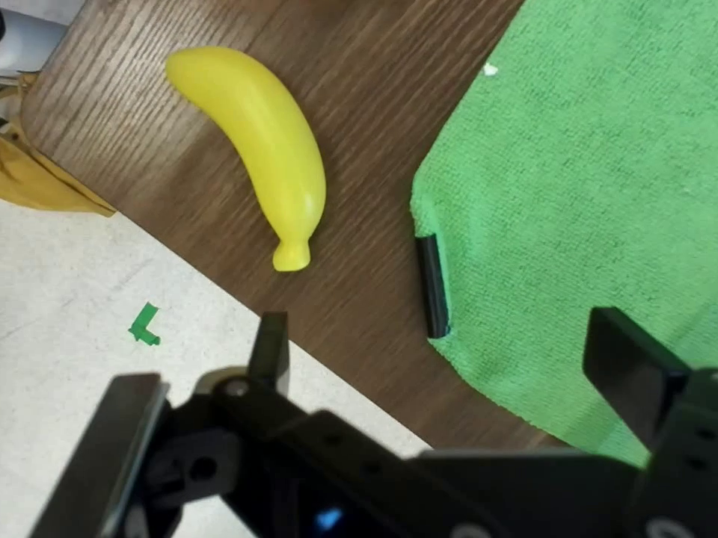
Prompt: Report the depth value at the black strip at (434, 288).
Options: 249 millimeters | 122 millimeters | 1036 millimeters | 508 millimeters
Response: 249 millimeters

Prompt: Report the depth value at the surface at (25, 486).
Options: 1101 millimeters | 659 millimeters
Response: 1101 millimeters

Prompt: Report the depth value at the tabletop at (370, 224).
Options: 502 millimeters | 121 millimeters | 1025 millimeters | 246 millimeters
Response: 246 millimeters

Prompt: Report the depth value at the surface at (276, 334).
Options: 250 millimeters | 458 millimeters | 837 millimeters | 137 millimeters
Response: 137 millimeters

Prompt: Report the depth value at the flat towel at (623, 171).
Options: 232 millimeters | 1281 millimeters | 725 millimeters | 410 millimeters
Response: 232 millimeters

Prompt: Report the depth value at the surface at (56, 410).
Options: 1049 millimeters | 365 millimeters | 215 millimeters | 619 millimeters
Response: 1049 millimeters

